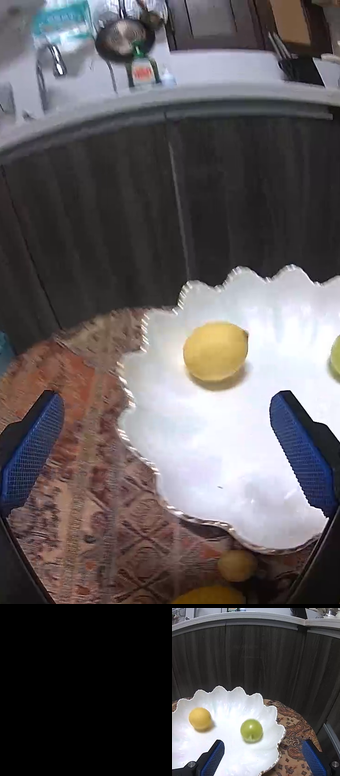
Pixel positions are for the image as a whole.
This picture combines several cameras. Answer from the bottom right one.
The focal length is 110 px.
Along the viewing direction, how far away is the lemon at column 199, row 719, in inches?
approximately 9.5 inches
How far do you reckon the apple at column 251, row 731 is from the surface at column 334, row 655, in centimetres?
approximately 38.7 centimetres
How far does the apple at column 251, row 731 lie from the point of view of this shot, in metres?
approximately 0.220 metres
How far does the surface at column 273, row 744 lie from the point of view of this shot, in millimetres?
approximately 194 millimetres
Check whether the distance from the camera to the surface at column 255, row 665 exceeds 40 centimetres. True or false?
true
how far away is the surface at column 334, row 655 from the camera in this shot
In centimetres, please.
approximately 33.2 centimetres
